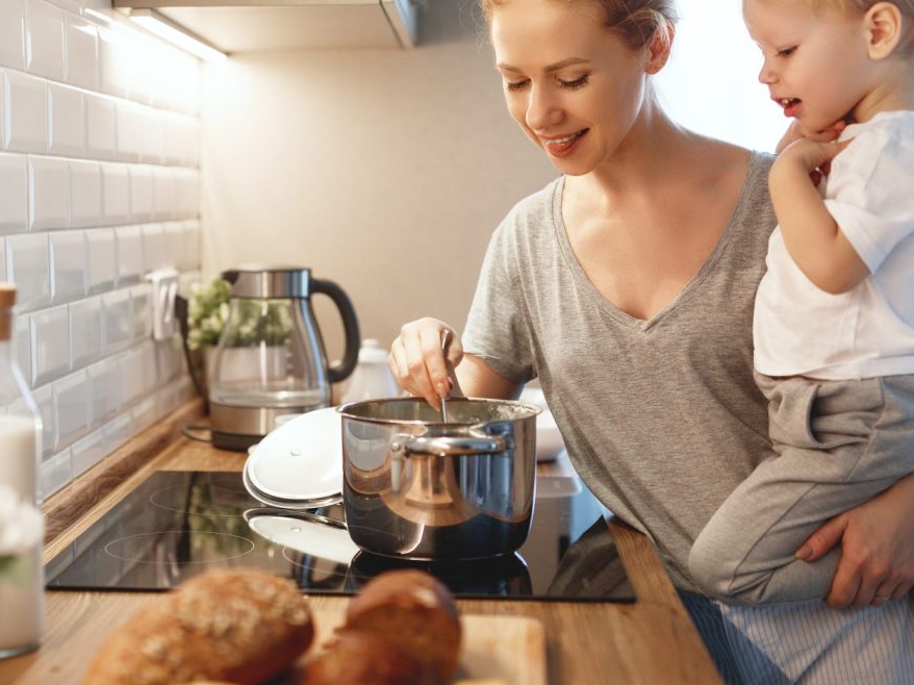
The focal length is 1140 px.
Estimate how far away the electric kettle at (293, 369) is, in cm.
184.4
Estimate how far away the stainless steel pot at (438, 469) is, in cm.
105.5
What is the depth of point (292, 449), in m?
1.387
